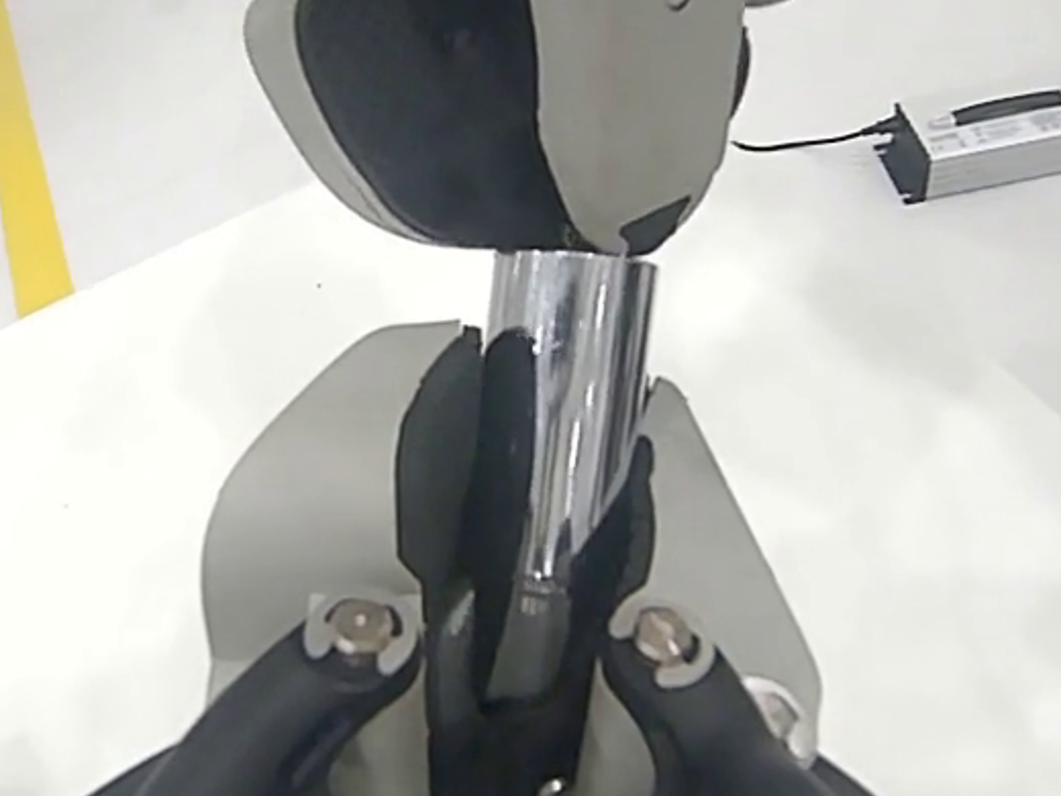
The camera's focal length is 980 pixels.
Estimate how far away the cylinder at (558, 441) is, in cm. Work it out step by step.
Actual size: about 4.9 cm
Opposite edges: (536, 694), (576, 253)
Size in the image = sqrt((576 - 536)^2 + (694 - 253)^2) = 443 px
Depth = focal length * actual size / size in the image = 980 * 4.9 / 443 = 10.8 cm
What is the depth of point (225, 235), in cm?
54.7
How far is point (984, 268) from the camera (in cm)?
120.8
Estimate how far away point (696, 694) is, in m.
0.085
